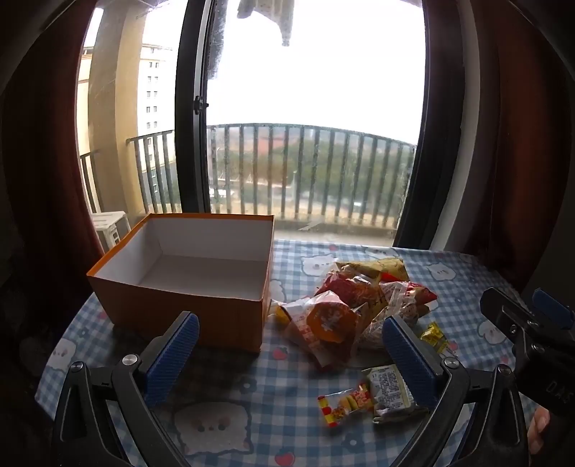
(1) Which is farther from the spot the photo was taken from, the spot at (170,141) or the spot at (289,70)? Tell me briefly.
Solution: That's the spot at (170,141).
(2) Between the spot at (219,222) and the spot at (328,160), what's closest to the camera? Tell me briefly.
Solution: Closer: the spot at (219,222)
(3) Which is the more faraway one, the spot at (400,356) or the spot at (192,240)? Tell me briefly.
Solution: That would be the spot at (192,240).
(4) Can you tell how far the spot at (182,329) is from the camera? Roughly is fine. Tell me briefly.
Solution: I'd estimate 88 millimeters.
(5) Checking: how far is the spot at (219,222) from the spot at (289,70)? Roughly is fine. Tell me briefly.
Solution: Straight line: 513 millimeters.
